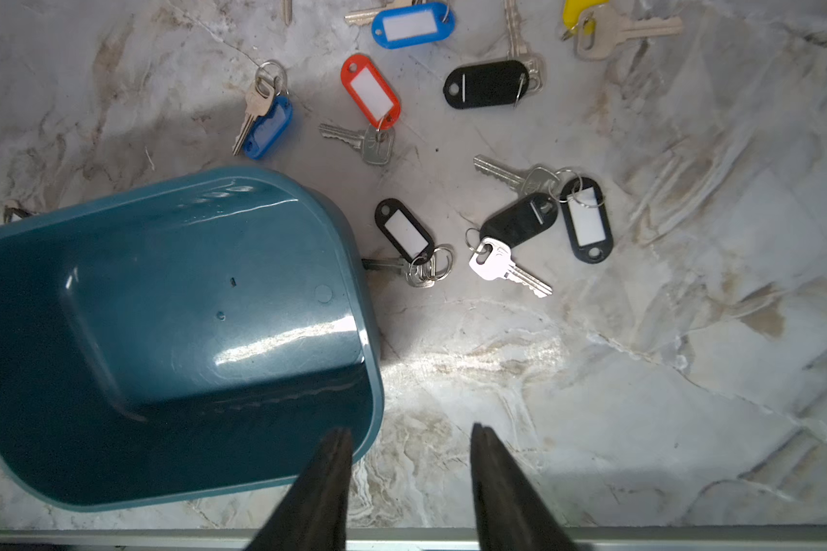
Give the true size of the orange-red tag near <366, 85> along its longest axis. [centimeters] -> about 4.9 cm
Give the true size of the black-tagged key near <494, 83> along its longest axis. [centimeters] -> about 4.9 cm
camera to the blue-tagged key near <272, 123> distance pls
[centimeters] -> about 22.1 cm
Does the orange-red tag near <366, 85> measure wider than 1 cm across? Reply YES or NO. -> YES
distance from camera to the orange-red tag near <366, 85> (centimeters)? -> about 20.5 cm
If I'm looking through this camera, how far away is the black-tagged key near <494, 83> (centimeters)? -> about 18.7 cm
